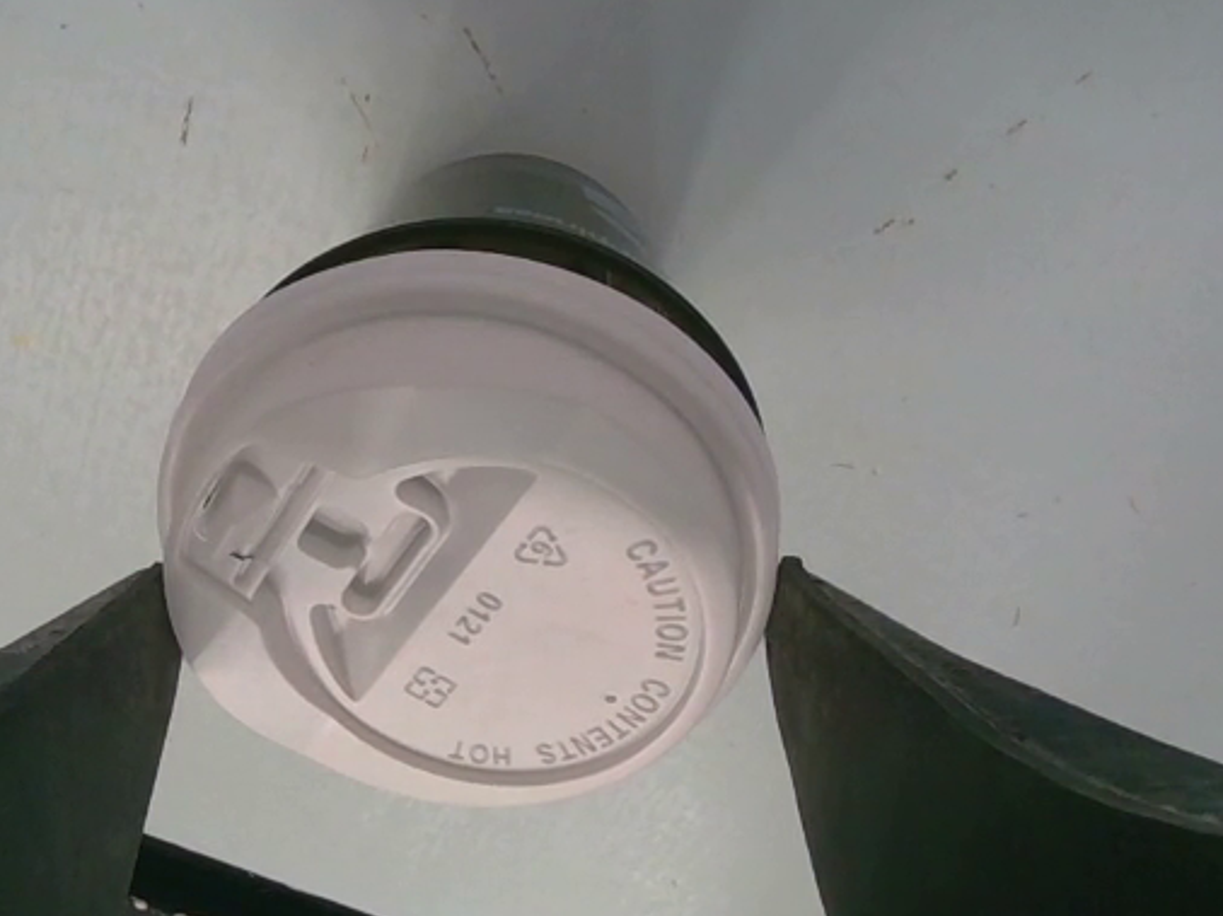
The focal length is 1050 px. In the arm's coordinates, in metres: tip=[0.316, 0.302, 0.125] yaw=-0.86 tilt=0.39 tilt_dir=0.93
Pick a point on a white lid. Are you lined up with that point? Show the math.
White lid: at (470, 484)
Spot straight below the gripper: (471, 589)
Error right in the image ~ 0.001 m
Error up in the image ~ 0.024 m
Image right, in the arm's axes = (cos(yaw), sin(yaw)) = (cos(-0.86), sin(-0.86)) = (0.652, -0.758)
Image up, in the arm's axes = (-sin(yaw), cos(yaw)) = (0.758, 0.652)
Move = error right * image right + error up * image up = 0.001 * (0.652, -0.758) + 0.024 * (0.758, 0.652) = (0.019, 0.015) m
New position = tip + move = (0.316, 0.302) + (0.019, 0.015) = (0.335, 0.317) m
Distance to move = sqrt(0.019**2 + 0.015**2) = 0.024 m
Lined up (within 0.02 m)? 0.024 >= 0.02, so no
